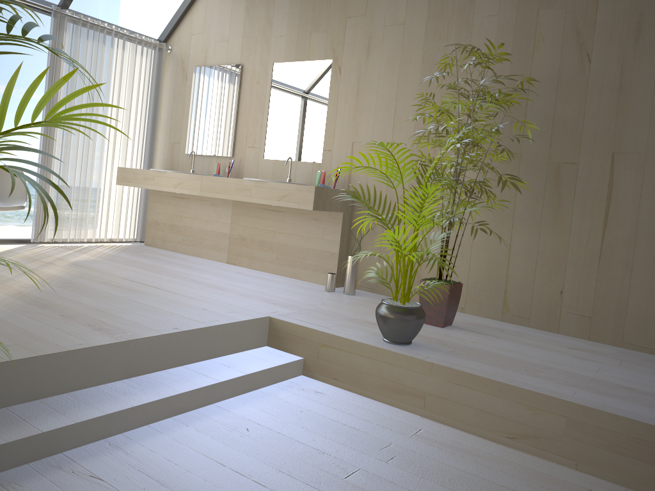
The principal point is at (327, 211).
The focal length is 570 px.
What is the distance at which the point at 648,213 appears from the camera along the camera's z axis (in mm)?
3332

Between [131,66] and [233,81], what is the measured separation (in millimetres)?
1107

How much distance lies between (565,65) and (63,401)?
11.1 feet

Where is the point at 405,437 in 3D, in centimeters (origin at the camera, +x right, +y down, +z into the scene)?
(33, 96, 240)

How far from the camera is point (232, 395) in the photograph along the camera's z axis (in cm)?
264

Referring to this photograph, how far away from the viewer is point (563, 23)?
365cm

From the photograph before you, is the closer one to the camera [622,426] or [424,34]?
[622,426]

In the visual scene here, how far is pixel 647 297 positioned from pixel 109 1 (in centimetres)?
1515

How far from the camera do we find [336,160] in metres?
4.64

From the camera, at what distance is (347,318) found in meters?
3.38

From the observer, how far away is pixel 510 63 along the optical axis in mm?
3841

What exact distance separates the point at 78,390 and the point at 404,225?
5.15 ft

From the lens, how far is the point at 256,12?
5.23 meters

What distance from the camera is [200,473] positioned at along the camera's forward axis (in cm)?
193

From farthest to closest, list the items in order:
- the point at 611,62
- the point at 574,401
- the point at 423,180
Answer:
the point at 611,62
the point at 423,180
the point at 574,401

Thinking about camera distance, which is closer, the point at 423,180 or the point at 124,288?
the point at 423,180

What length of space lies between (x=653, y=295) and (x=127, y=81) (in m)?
4.86

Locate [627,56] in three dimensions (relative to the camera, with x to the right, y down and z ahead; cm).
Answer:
(181, -94, 343)

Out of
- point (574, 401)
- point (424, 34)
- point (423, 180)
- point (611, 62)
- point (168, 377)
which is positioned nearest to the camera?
point (574, 401)

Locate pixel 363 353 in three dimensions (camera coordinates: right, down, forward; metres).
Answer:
(0.18, 0.71, 2.85)

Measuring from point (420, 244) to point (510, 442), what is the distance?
42.0 inches

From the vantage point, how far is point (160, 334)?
263 centimetres

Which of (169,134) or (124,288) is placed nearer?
(124,288)
